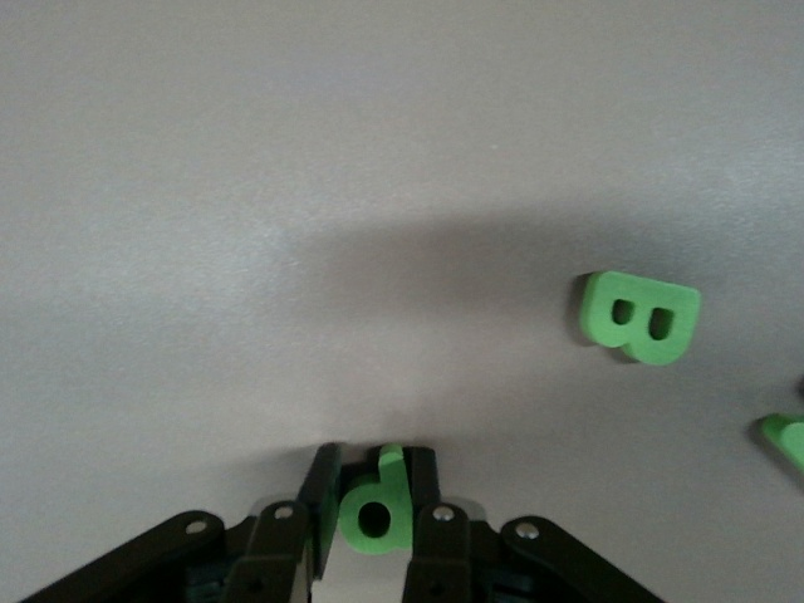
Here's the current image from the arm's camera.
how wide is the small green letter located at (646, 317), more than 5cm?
no

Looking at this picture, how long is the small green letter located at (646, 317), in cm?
3.3cm

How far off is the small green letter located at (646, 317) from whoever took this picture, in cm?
14.3cm

